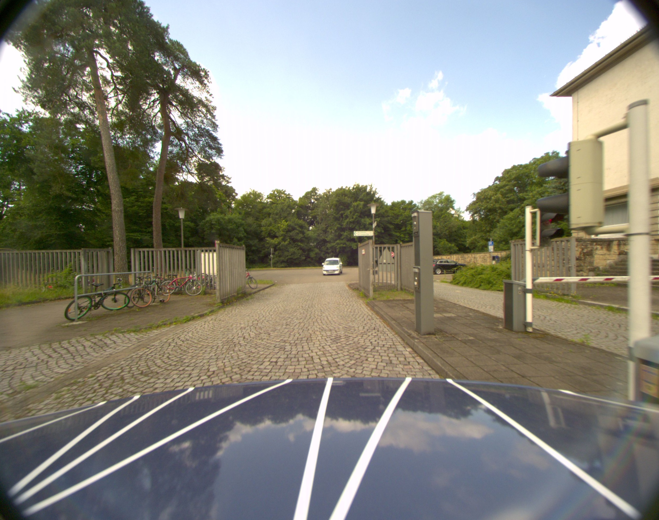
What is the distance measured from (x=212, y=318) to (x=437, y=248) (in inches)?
2895

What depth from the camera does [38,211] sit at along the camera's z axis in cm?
2767

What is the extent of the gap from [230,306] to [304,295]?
12.1 feet

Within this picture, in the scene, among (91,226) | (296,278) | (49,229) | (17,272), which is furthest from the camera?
(91,226)

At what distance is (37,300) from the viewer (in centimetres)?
862

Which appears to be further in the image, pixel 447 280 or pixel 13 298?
pixel 447 280

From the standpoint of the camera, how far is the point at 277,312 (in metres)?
7.71

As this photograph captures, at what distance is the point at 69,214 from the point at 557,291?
47.4 m

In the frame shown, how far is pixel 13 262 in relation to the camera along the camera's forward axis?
10.5 metres

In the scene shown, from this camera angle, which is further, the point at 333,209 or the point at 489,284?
the point at 333,209

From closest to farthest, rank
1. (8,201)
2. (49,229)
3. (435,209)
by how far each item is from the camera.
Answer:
(49,229) → (8,201) → (435,209)

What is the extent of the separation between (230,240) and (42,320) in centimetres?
4824

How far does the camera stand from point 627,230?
1340 millimetres

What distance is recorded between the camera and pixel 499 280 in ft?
39.2

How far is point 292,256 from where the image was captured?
49.3m

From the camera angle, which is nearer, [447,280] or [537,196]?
[447,280]

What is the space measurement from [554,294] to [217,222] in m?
44.1

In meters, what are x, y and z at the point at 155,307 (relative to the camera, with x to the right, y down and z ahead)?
(-6.27, 1.61, 8.31)

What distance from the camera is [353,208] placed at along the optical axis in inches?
1863

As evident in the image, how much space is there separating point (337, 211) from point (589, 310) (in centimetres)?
4809

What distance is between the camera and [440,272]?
78.1 feet

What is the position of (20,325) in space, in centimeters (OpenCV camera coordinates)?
(-787, 161, 588)

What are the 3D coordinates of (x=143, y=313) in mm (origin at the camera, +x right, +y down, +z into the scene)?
(-5899, 1609, 7283)
